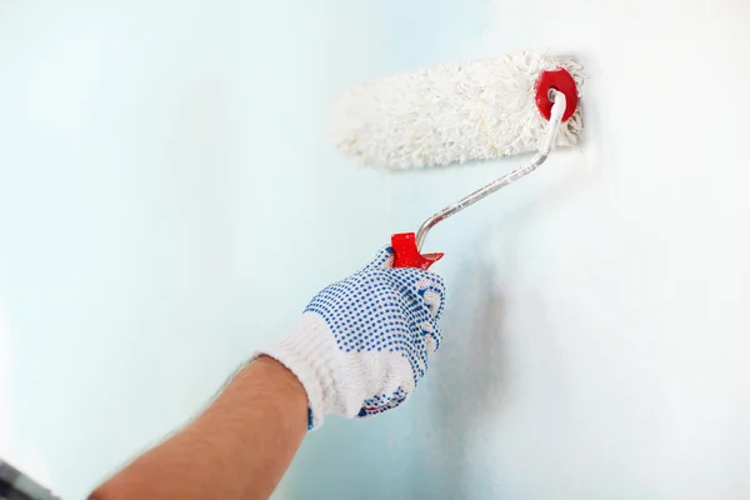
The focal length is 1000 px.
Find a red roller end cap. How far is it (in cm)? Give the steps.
Position in the image: (558, 85)
Endpoints: (551, 70), (563, 120)
Span in the image = √((563 - 551)² + (120 - 70)²) = 51 px
Real span ≈ 4.4 cm
Distance from the camera = focal length · real span / span in the image = 1000 · 4.4 / 51 = 86.3 cm
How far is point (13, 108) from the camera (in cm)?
115.2
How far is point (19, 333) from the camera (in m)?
1.148
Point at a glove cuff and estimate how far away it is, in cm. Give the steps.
Position in the image: (309, 363)
Endpoints: (303, 314), (321, 424)
Span in the image = √((321 - 303)² + (424 - 314)²) = 111 px
Real span ≈ 9.0 cm
Distance from the camera = focal length · real span / span in the image = 1000 · 9.0 / 111 = 81.1 cm
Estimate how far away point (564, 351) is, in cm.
91.0
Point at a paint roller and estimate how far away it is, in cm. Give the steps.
Position in the image: (461, 123)
Endpoints: (341, 150), (579, 88)
Span in the image = √((579 - 341)² + (150 - 88)²) = 246 px
Real span ≈ 22.4 cm
Distance from the camera = focal length · real span / span in the image = 1000 · 22.4 / 246 = 91.1 cm
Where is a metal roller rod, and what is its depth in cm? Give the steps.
Position in the image: (506, 176)
Endpoints: (416, 245), (564, 111)
Span in the image = √((564 - 416)² + (245 - 111)²) = 200 px
Real span ≈ 17.2 cm
Distance from the camera = focal length · real span / span in the image = 1000 · 17.2 / 200 = 86.0 cm
